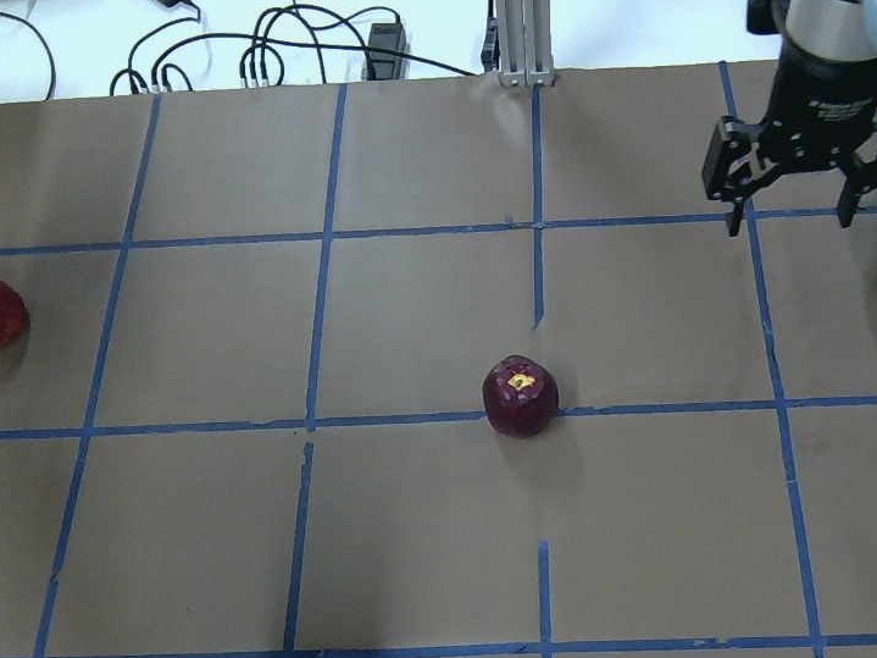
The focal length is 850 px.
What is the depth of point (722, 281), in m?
0.940
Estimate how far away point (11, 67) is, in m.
1.252
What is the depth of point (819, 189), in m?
0.984
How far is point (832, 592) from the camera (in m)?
0.796
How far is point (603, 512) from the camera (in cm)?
83.6
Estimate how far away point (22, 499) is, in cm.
87.3
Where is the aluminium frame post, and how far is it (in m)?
(523, 15), 0.973 m
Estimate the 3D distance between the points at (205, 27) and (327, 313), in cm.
61.6
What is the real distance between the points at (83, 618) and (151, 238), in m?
0.445
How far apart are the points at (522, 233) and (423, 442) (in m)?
0.280
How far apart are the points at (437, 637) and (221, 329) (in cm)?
42.8
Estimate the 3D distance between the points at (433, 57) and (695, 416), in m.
0.682
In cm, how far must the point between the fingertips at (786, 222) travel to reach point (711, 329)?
21.9
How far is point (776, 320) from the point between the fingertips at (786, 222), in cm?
22.2
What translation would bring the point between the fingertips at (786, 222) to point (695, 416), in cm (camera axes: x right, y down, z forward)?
-4.0, 15.8, 16.9
